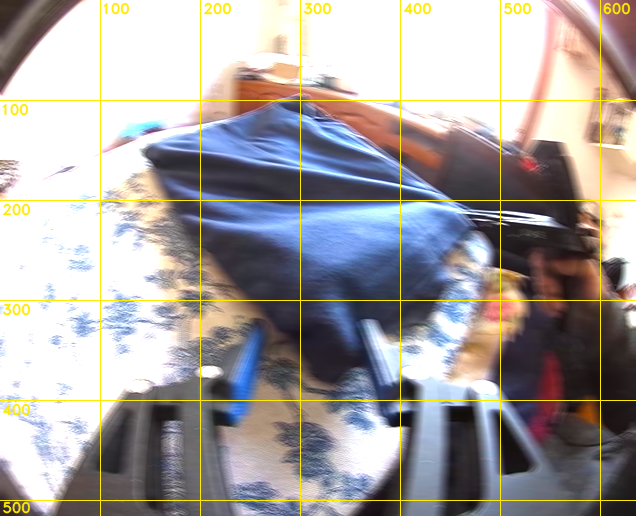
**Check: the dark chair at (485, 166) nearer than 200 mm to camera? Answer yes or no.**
No

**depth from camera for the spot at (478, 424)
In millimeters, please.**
49 mm

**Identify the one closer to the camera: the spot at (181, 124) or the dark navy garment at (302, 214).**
The dark navy garment at (302, 214)

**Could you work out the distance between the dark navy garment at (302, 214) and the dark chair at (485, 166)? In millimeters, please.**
685 mm

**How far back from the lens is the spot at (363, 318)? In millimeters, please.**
119 mm

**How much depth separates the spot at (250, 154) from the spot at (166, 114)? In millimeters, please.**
1157 mm

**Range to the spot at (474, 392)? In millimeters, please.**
62 mm

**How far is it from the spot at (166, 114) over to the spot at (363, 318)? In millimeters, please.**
2080 mm

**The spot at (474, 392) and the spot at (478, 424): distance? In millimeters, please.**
15 mm

